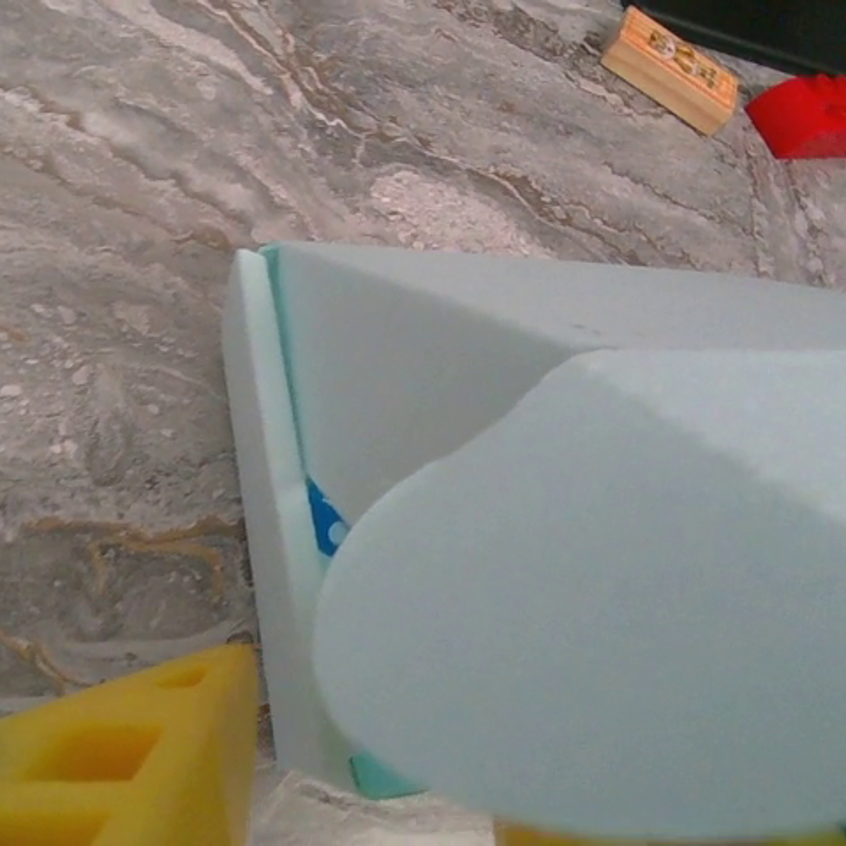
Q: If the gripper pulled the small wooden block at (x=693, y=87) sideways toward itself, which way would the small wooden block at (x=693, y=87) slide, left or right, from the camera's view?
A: left
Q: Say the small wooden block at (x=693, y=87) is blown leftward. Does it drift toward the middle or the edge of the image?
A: the middle
